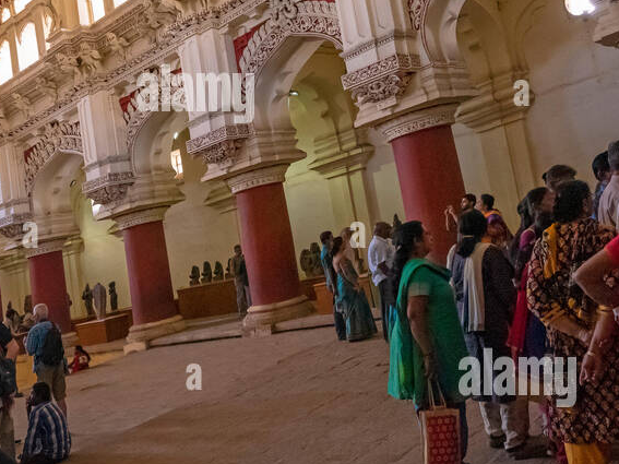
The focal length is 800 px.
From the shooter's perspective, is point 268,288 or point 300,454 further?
point 268,288

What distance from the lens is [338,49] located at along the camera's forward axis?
10.4 meters

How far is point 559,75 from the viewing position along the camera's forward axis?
12828 mm

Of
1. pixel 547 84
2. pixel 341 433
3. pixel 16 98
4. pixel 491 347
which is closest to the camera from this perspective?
pixel 491 347

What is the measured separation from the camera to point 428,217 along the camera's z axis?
31.3 feet

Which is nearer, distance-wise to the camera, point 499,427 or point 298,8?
point 499,427

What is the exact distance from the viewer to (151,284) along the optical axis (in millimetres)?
14037

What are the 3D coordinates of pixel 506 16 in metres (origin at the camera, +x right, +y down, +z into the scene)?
(3.11, -3.47, 13.11)

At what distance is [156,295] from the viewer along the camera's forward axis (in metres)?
14.1

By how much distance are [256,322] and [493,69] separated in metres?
5.67

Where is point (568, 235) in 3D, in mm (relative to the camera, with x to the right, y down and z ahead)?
(1017, 0, 3407)

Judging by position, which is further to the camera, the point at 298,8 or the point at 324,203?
the point at 324,203

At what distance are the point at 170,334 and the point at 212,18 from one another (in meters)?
5.45

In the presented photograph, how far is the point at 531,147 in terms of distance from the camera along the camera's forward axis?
13.2 m

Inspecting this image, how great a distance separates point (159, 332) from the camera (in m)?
13.8

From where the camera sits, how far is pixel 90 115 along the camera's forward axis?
14025mm

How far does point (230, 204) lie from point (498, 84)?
7039 millimetres

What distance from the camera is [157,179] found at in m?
14.0

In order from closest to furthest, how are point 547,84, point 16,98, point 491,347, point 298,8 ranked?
point 491,347 < point 298,8 < point 547,84 < point 16,98

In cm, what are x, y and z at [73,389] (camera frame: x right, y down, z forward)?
(-317, 210, 1068)

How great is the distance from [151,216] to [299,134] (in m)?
3.91

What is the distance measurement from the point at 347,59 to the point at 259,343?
391 centimetres

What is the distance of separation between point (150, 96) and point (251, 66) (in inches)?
97.3
